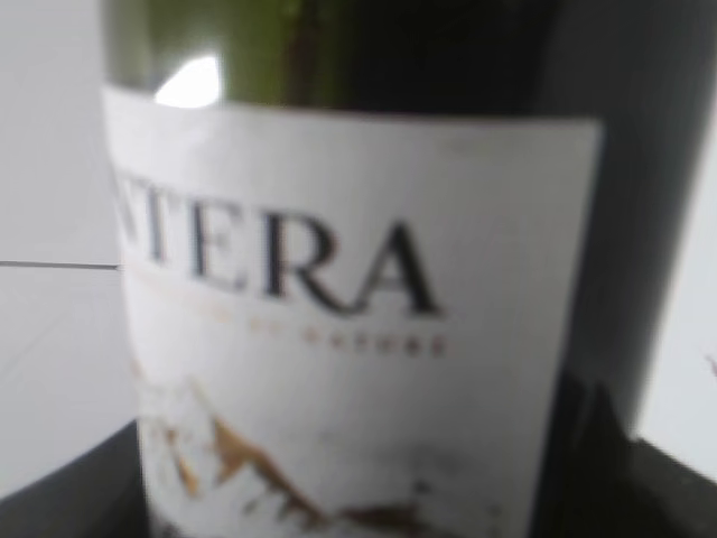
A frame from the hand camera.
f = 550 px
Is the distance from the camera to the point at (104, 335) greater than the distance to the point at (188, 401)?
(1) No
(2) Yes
2
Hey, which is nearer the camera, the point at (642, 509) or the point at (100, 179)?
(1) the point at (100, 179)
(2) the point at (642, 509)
2
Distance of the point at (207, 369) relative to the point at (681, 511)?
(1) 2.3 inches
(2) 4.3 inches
1
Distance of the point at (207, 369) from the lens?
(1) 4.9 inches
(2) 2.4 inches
2
